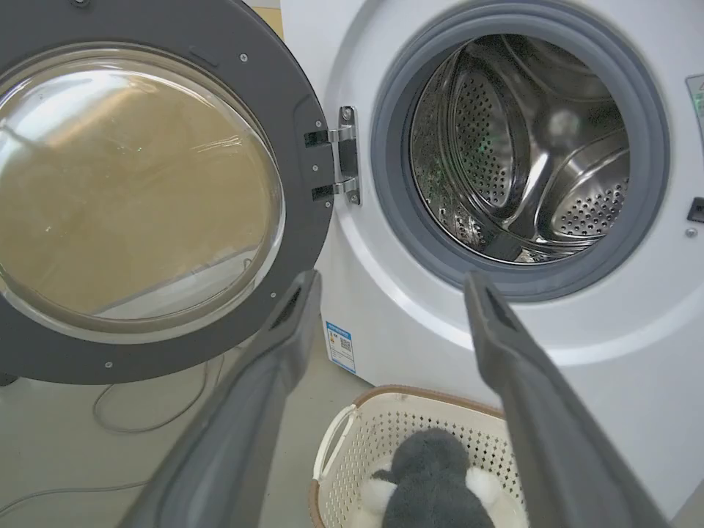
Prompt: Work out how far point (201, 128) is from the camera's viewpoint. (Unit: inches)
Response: The camera is 15.6in from point (201, 128).

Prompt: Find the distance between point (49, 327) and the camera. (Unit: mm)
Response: The depth is 410mm.

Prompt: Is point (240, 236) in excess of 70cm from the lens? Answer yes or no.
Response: No

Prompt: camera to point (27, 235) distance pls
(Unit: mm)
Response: Depth: 359mm.

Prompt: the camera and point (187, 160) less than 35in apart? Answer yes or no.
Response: Yes

